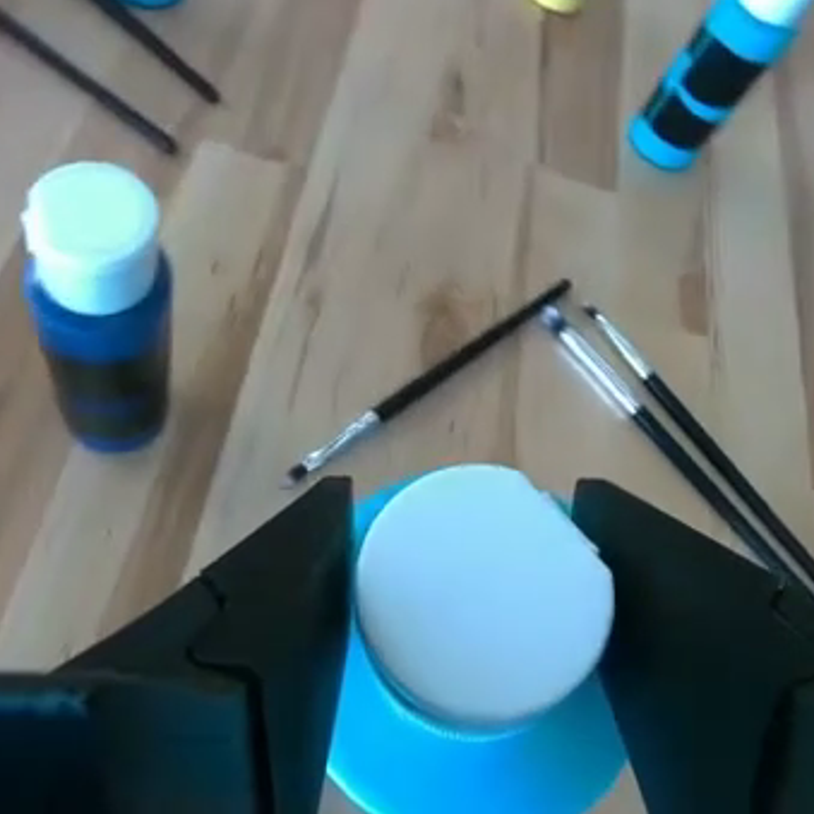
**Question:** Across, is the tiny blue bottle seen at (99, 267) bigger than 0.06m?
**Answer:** no

